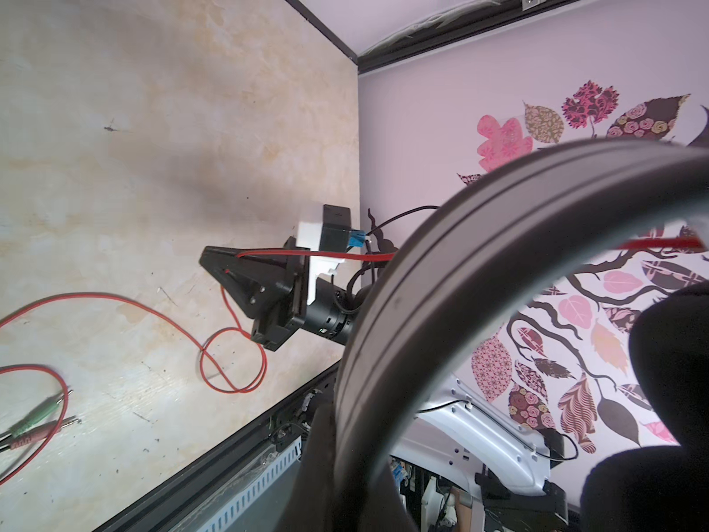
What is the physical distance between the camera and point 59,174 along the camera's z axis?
0.276m

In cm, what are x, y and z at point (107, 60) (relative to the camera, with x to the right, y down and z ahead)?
(-27.1, -21.0, 30.2)

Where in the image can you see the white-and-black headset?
(440, 275)

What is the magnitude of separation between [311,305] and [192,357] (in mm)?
224

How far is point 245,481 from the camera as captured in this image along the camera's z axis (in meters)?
0.494

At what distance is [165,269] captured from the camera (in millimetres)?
370

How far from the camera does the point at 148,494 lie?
371 mm

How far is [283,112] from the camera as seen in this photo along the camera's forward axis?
1.763 ft

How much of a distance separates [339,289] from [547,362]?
1.941 ft

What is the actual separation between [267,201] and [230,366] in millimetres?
263

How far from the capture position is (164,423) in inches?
15.03

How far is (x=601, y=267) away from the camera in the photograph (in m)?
0.622

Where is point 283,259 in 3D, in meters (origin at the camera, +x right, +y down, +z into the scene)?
(-0.073, -0.007, 0.302)

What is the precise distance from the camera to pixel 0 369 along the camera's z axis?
252 mm

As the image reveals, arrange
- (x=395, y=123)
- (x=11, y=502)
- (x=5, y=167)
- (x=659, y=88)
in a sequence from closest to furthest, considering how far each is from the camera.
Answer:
(x=5, y=167) < (x=11, y=502) < (x=659, y=88) < (x=395, y=123)

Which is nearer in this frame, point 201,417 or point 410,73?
point 201,417

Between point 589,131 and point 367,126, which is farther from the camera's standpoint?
point 367,126

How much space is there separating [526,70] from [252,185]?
0.629 metres
